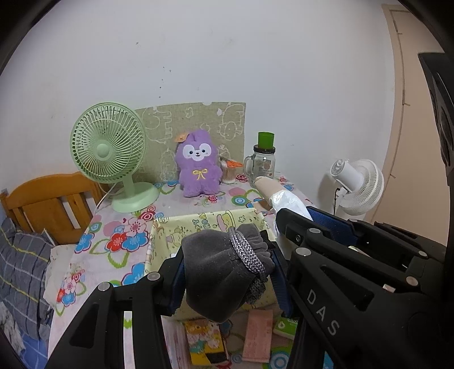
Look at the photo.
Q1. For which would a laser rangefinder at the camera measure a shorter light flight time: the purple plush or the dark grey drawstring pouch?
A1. the dark grey drawstring pouch

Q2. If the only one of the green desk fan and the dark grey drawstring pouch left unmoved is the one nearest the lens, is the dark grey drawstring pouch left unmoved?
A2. yes

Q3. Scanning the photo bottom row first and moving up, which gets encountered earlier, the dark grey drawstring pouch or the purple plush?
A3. the dark grey drawstring pouch

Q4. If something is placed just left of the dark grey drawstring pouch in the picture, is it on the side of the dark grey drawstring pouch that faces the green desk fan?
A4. yes

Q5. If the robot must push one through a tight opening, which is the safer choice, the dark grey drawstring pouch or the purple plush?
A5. the dark grey drawstring pouch

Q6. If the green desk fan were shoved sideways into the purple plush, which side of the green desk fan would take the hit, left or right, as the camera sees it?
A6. right

